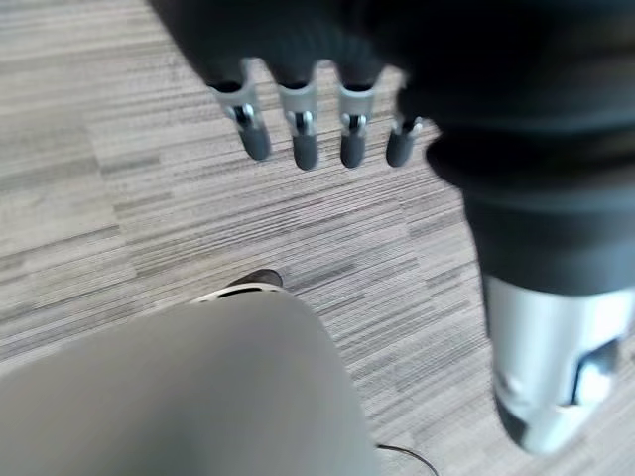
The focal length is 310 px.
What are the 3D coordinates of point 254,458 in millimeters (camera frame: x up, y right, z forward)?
(-77, -27, 119)

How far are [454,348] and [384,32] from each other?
29.89 inches

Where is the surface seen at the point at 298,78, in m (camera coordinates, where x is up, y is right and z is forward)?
(0.056, -0.008, 0.099)

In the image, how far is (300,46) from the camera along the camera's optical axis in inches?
3.33

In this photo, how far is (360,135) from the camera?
0.552ft

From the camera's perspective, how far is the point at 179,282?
54.2 cm

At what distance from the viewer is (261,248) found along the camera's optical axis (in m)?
0.58

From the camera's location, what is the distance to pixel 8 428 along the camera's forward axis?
0.11 meters

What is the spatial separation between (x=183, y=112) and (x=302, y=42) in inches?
21.85

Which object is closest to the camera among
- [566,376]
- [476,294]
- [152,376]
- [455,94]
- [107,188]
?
[455,94]

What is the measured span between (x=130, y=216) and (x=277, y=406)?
1.672 ft

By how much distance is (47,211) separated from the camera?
0.49 m

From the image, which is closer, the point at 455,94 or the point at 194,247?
the point at 455,94

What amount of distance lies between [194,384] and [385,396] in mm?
606

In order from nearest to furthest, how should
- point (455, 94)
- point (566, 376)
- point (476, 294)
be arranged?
point (455, 94)
point (566, 376)
point (476, 294)

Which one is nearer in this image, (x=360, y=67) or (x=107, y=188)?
(x=360, y=67)

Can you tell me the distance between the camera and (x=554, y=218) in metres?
0.07

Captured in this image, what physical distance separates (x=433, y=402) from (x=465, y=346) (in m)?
0.15

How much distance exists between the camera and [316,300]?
61.2cm

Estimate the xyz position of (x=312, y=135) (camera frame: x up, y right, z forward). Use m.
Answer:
(0.064, -0.007, 0.164)

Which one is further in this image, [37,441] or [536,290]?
[37,441]

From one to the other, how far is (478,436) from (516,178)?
0.86m

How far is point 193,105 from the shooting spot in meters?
0.55
